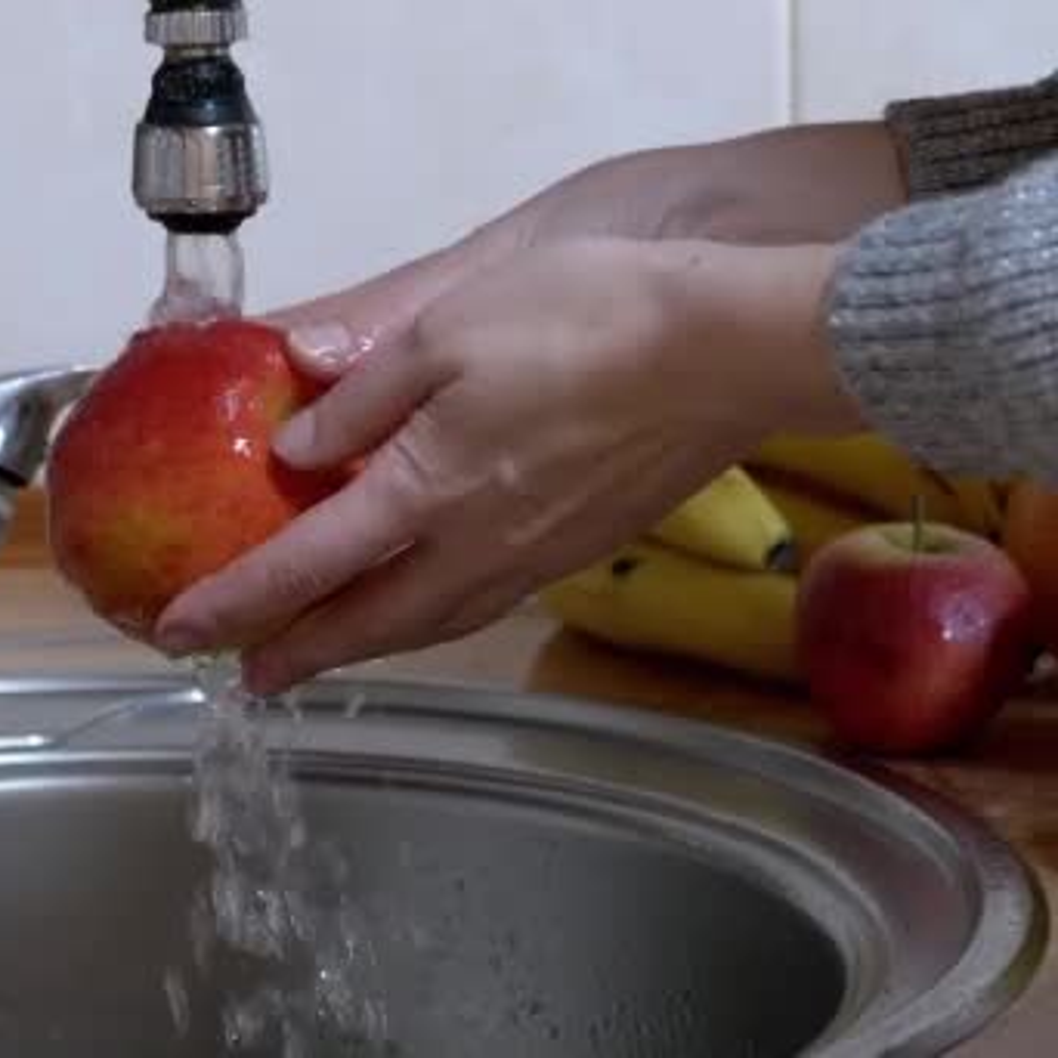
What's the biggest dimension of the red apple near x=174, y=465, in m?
Approximately 0.09 metres.
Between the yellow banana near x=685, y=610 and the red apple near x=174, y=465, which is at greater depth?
The yellow banana is farther.
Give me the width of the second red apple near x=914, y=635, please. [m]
Maybe 0.07 metres.
